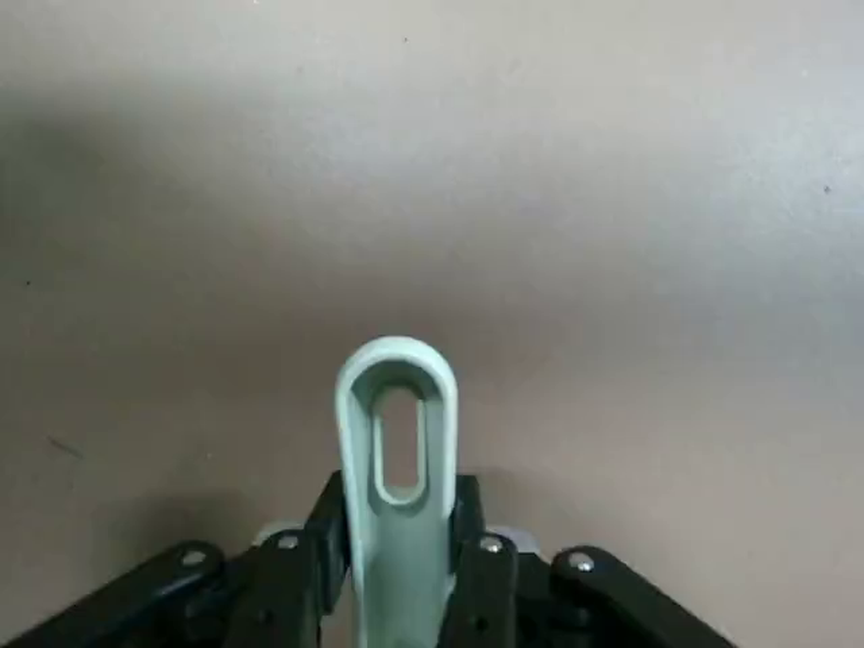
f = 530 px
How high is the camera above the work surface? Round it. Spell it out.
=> twenty-five centimetres
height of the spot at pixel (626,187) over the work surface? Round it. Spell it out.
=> zero centimetres
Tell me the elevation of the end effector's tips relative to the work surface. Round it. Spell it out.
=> nine centimetres
